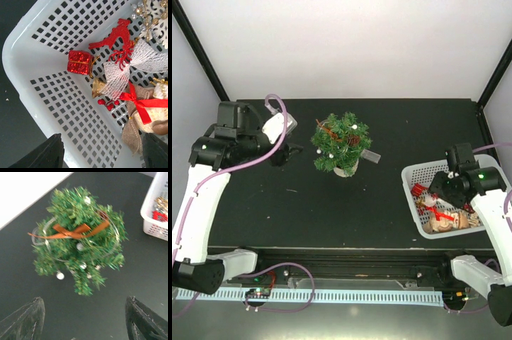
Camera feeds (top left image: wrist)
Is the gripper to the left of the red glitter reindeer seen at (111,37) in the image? Yes
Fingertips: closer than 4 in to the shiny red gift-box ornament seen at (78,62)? No
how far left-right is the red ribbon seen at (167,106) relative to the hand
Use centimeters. Right: 9.2 cm
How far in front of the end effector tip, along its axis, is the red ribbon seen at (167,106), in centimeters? 10.4 cm
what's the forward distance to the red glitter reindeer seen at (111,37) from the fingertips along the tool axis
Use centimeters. 17.3 cm
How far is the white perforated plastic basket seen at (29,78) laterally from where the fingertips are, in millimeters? Left: 92 mm
